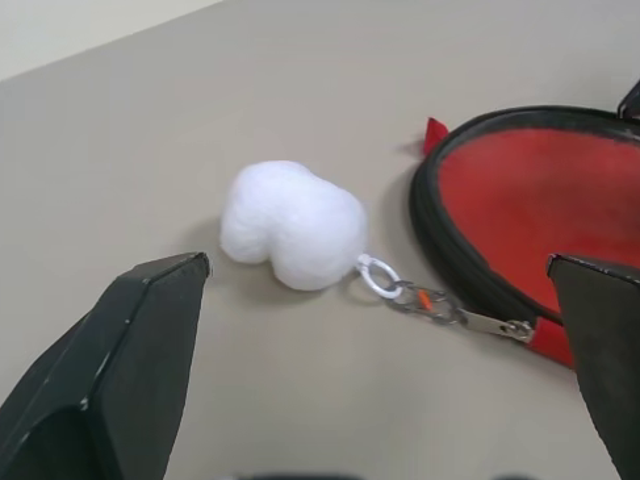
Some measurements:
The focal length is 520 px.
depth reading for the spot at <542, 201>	275 mm
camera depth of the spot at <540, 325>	204 mm
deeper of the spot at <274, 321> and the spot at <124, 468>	the spot at <274, 321>
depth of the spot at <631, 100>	234 mm
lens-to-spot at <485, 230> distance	252 mm
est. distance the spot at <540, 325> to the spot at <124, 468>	178 mm
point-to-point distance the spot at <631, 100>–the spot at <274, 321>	193 mm
